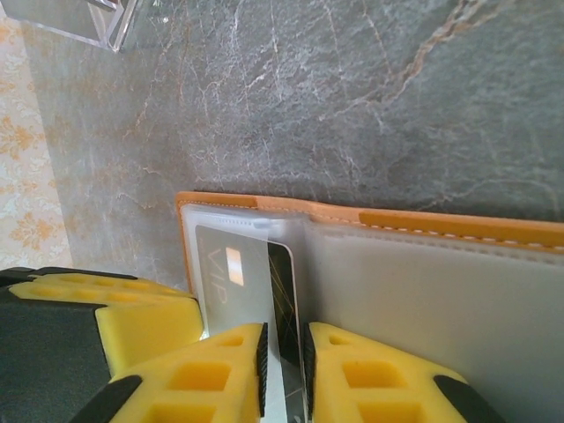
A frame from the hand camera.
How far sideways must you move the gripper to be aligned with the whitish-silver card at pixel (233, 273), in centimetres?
left: 1.7 centimetres
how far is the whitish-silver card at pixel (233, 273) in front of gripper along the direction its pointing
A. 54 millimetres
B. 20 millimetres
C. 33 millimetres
B. 20 millimetres
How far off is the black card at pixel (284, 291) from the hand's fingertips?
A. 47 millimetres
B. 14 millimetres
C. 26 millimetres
B. 14 millimetres
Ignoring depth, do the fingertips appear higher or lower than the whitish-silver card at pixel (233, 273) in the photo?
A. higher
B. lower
B. lower
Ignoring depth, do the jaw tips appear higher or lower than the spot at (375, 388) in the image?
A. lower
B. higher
B. higher
